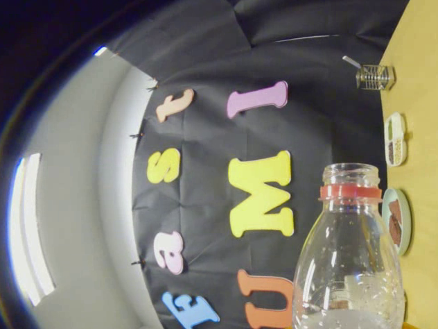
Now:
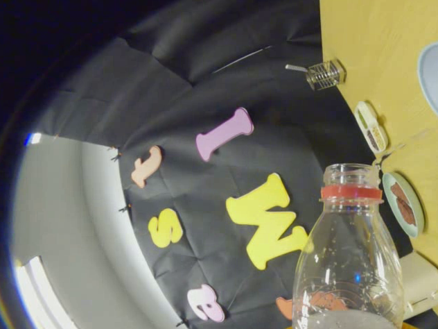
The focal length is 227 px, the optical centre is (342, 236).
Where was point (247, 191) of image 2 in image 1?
[254, 159]
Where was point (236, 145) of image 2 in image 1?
[264, 113]
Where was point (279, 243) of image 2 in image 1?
[263, 217]
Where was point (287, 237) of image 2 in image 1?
[274, 215]
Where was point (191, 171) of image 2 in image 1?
[212, 123]
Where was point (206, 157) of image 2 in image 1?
[231, 114]
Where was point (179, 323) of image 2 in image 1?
[135, 262]
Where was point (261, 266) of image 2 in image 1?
[237, 234]
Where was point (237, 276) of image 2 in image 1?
[210, 235]
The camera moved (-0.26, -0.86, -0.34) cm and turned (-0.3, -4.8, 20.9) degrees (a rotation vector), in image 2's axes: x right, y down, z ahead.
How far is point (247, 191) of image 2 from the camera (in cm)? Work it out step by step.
Same point in image 1: (254, 159)
Lens distortion: too large to triangulate
Estimated depth ≈ 85.2 cm
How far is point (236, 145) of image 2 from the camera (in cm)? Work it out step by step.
Same point in image 1: (264, 113)
Lens distortion: too large to triangulate
Estimated depth ≈ 80.8 cm
